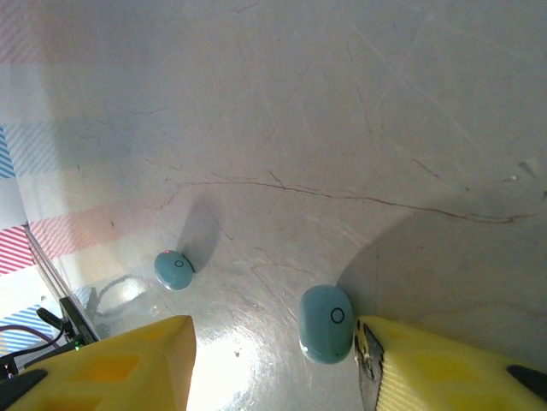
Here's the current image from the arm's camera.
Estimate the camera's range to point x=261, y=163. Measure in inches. About 4.4 in.
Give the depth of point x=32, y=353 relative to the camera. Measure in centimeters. I'd say 37.7 cm.
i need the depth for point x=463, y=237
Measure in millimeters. Maybe 72 mm.
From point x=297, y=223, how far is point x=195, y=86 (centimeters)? roughly 6.5 cm
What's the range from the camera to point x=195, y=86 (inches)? I'd estimate 4.9 in.
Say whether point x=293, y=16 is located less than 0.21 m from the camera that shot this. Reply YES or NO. YES
